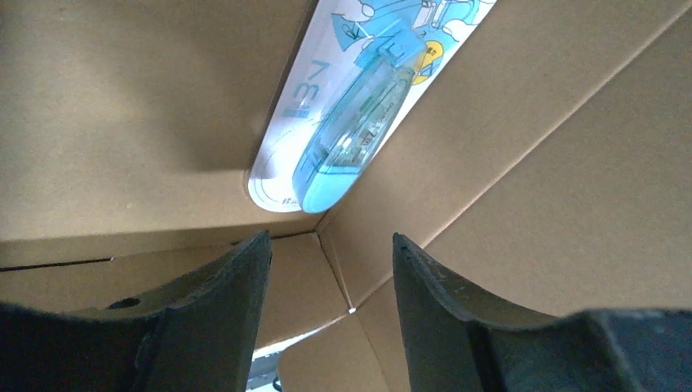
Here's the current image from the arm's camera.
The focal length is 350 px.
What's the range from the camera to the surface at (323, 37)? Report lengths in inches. 5.1
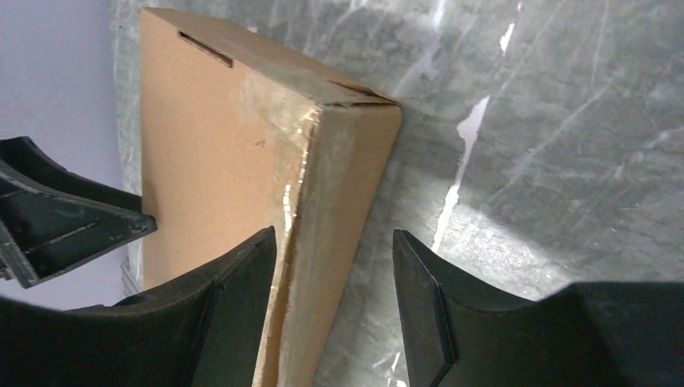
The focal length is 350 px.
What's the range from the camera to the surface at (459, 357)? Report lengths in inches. 2.4
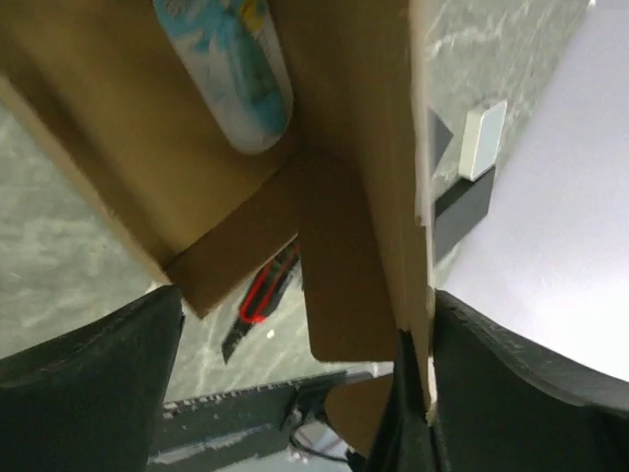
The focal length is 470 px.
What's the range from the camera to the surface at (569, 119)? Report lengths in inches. 32.1
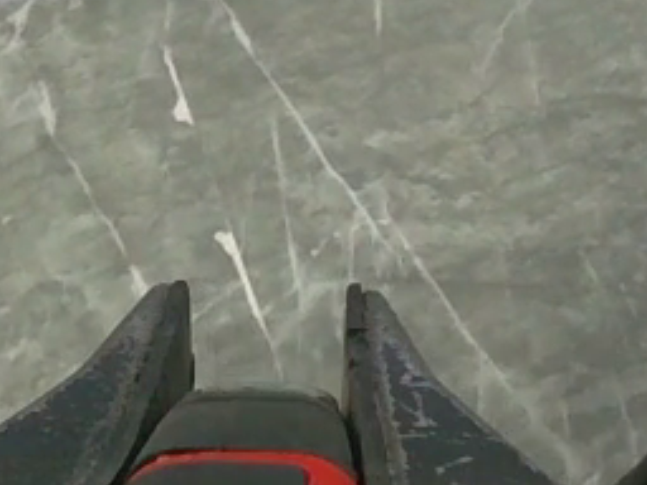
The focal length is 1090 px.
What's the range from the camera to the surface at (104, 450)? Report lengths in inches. 3.5
